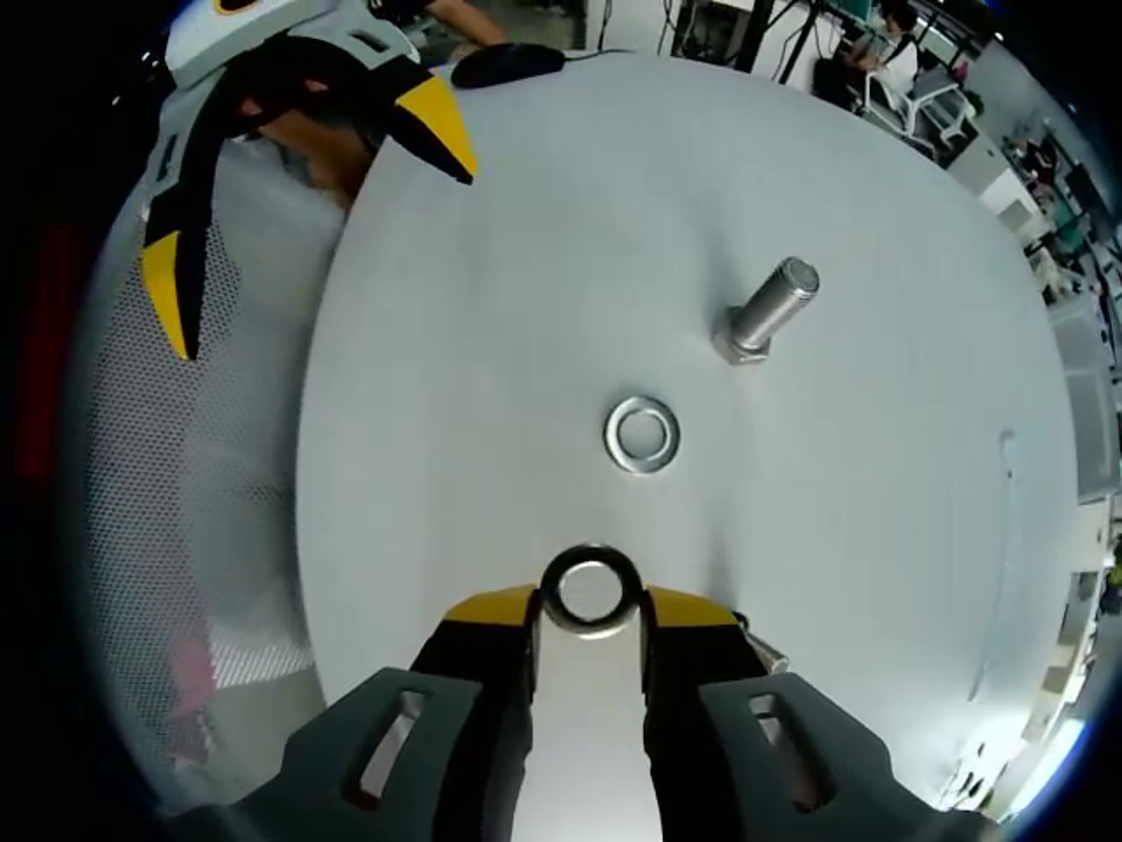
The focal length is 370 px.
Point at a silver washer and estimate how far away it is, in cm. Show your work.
Pixel: (637, 404)
Edges: (642, 397), (642, 472)
Size in pixels = 472 - 397 = 75 px
Physical size ~ 3.5 cm
Depth = focal length * physical size / size in pixels = 370 * 3.5 / 75 = 17.3 cm
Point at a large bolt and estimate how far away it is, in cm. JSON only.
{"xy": [745, 328], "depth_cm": 15.9}
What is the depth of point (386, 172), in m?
0.210
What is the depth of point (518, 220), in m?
0.196
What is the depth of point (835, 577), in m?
0.157
